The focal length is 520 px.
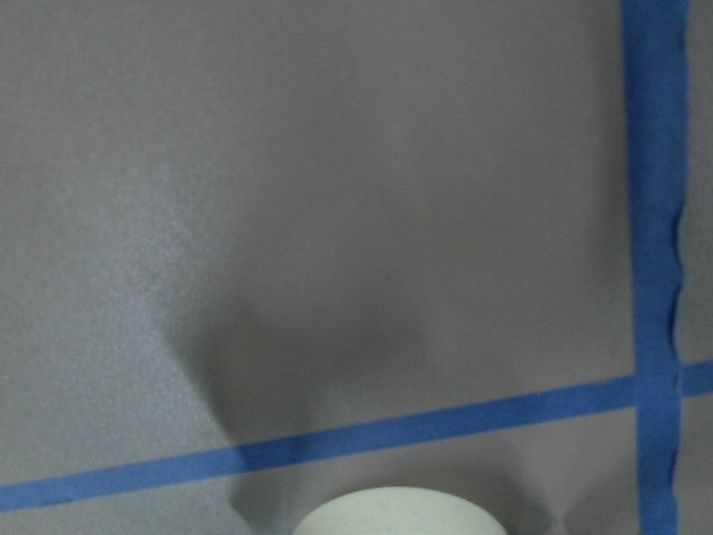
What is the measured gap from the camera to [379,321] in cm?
13.7

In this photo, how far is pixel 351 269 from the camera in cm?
13.0

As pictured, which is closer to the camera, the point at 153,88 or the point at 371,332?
the point at 153,88

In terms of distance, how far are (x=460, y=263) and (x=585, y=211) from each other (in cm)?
3.1

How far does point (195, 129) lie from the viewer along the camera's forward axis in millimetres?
114

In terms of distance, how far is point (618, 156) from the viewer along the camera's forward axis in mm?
114

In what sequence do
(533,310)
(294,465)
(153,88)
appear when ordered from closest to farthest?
(153,88) < (533,310) < (294,465)

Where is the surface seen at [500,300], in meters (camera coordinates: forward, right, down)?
(0.132, 0.037, 0.008)

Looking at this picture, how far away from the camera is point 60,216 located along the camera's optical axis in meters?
0.13

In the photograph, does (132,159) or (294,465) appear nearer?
(132,159)

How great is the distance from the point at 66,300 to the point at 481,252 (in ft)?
0.36

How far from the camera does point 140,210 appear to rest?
124mm

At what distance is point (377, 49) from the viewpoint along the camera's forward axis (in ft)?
0.34

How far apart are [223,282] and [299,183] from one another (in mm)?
35

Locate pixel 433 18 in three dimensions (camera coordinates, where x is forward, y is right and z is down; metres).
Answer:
(0.101, 0.015, -0.049)

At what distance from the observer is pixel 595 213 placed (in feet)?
0.40

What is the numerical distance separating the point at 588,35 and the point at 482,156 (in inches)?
1.21
